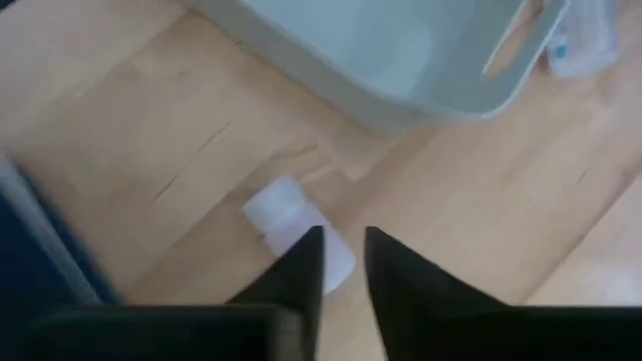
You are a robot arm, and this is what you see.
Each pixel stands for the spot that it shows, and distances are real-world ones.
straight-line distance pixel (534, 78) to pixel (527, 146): 1.9 in
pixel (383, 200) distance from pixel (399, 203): 0.4 in
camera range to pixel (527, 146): 8.5 in
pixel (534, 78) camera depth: 8.6 in
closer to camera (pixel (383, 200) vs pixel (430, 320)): pixel (430, 320)
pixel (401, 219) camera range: 7.9 in
